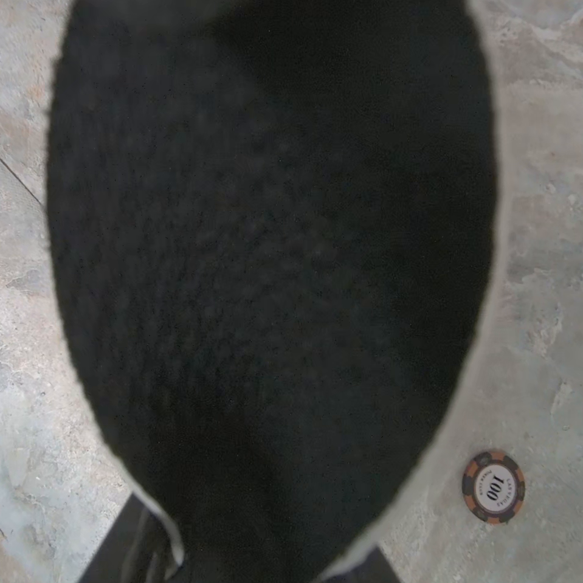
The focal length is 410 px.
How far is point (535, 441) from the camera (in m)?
0.26
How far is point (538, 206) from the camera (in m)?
0.28
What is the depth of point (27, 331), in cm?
24.0
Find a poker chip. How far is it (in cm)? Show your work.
Pixel: (495, 479)
Edge pixels: (469, 463), (517, 511)
Span in the image = sqrt((517 - 469)**2 + (511 - 463)**2) = 68 px
Real span ~ 4.2 cm
Depth = focal length * real span / span in the image = 410 * 4.2 / 68 = 25.3 cm
